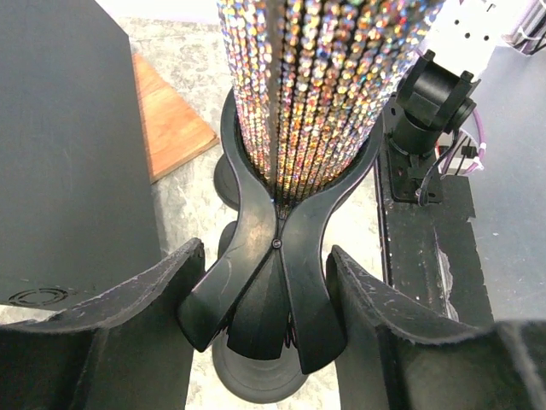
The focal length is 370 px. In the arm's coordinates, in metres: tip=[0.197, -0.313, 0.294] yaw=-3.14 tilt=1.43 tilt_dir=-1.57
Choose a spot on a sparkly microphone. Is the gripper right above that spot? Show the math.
Sparkly microphone: at (320, 55)
Spot straight below the gripper: (268, 250)
Offset right in the picture ~ 0.009 m
Offset up in the picture ~ -0.005 m (measured in the arm's xy plane; from this camera angle, the point appears above the landing spot)
Picture right, in the arm's axes = (cos(yaw), sin(yaw)) = (cos(-3.14), sin(-3.14)) = (-1.000, -0.002)
Picture up, in the arm's axes = (-sin(yaw), cos(yaw)) = (0.002, -1.000)
Move = offset right * picture right + offset up * picture up = 0.009 * (-1.000, -0.002) + (-0.005) * (0.002, -1.000) = (-0.009, 0.005) m
Goal = tip + move = (0.197, -0.313) + (-0.009, 0.005) = (0.188, -0.308) m
Length of the move = sqrt((-0.009)**2 + 0.005**2) = 0.010 m
Lined up (within 0.02 m)? 0.010 < 0.02, so yes
